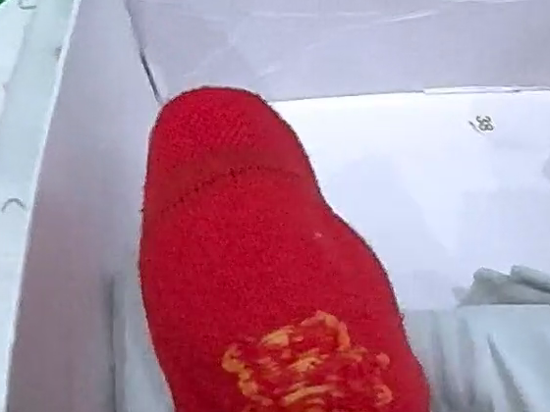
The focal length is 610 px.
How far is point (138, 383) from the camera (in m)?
0.16
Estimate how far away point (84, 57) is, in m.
0.16
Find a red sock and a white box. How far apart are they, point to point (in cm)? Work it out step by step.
Red sock: at (276, 340), depth ≈ 10.5 cm
White box: at (35, 301), depth ≈ 12.4 cm
Offset in the image plane ≈ 5.6 cm
Depth offset = 12.4 - 10.5 = 1.9 cm
Total distance = √(offset in the image plane² + depth offset²) = √(5.6² + 1.9²) = 5.9 cm
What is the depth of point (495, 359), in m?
0.16
